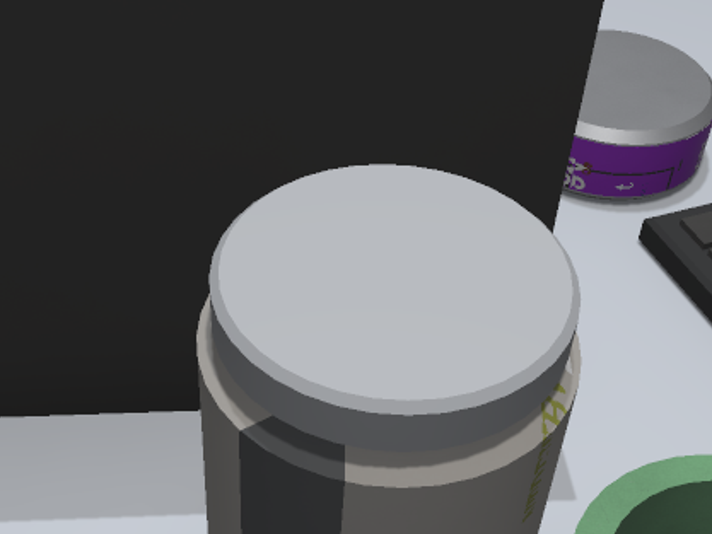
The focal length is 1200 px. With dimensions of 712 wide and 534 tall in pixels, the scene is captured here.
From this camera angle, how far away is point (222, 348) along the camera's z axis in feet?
0.818

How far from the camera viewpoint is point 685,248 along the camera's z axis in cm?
47.0

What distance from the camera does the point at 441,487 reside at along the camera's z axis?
9.47 inches

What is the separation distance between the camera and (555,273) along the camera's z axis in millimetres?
260

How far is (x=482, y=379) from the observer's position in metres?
0.235

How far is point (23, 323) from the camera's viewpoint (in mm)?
377

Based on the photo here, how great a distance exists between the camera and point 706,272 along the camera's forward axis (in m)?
0.460

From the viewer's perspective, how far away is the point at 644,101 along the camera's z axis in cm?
50.6

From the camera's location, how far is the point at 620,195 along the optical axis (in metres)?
0.507
